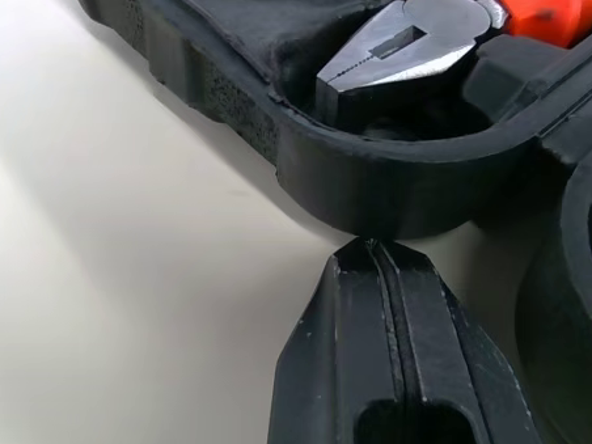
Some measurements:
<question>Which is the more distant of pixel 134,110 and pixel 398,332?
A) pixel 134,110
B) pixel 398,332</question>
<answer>A) pixel 134,110</answer>
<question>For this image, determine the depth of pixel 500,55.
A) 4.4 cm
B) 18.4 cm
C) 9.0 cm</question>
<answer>C) 9.0 cm</answer>
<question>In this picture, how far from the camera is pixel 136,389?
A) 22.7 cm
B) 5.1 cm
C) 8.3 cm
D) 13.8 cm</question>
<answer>C) 8.3 cm</answer>
